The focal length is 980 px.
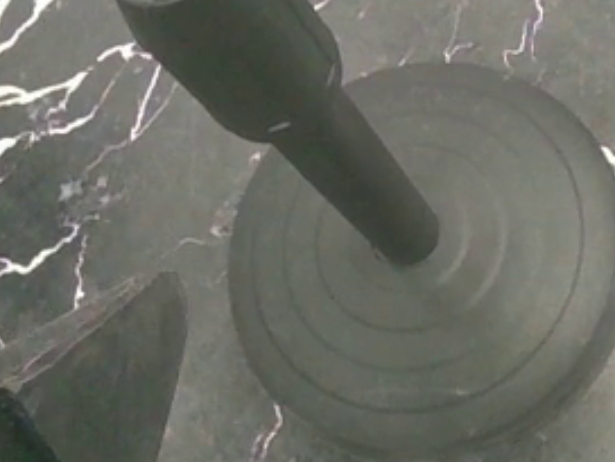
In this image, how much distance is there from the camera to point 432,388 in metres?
0.253

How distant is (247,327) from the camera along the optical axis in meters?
0.278

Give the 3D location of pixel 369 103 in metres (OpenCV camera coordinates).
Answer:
(0.019, -0.038, 0.288)

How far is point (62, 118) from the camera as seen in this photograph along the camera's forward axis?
330mm

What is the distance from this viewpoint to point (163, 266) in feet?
0.980

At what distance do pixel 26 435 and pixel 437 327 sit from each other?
6.50 inches

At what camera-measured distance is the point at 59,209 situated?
0.319m

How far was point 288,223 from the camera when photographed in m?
0.283

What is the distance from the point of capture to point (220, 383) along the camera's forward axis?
0.280 meters

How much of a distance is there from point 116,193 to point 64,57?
5.6 cm

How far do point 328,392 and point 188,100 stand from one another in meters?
0.106

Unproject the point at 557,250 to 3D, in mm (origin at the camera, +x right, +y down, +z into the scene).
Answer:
(65, 5, 250)

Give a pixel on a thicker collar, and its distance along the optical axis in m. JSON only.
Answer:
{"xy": [229, 30], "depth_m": 0.152}

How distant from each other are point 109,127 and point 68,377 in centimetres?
21.8

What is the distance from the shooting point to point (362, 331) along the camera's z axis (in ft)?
0.869
